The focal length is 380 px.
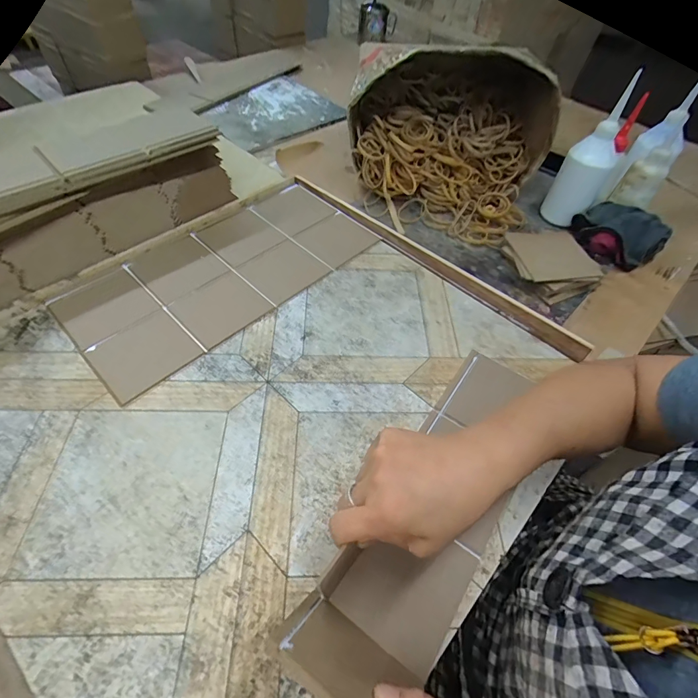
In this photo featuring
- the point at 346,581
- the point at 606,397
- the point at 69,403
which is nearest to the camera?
the point at 606,397

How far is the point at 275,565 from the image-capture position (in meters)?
0.34

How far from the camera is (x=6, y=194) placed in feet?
1.45

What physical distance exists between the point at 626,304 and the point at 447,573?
1.550 ft

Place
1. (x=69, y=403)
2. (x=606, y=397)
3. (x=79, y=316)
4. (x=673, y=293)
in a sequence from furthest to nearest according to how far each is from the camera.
(x=673, y=293), (x=79, y=316), (x=69, y=403), (x=606, y=397)

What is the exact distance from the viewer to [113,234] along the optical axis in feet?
1.77

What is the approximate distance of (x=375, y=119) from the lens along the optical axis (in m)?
0.62

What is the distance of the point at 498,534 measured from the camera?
0.36 meters

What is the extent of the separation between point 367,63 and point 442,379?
0.49m

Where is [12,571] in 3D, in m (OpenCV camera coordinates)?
(-0.290, 0.192, 0.331)

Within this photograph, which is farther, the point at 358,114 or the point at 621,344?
the point at 358,114

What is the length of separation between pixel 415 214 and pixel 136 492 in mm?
563

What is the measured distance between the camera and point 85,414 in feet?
1.37

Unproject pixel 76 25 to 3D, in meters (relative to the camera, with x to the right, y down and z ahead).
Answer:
(-0.634, -0.753, 0.895)

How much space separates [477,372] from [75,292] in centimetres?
53.7

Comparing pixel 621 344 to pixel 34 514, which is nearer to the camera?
pixel 34 514

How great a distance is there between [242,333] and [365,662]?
360 millimetres

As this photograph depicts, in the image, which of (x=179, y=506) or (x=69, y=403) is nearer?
(x=179, y=506)

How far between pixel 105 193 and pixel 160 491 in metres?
0.41

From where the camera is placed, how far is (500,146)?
63.0 centimetres

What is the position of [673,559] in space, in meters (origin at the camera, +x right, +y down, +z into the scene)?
(0.162, 0.105, 0.192)

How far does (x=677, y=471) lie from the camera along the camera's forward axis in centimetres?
23.7

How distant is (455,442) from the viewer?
0.909 ft
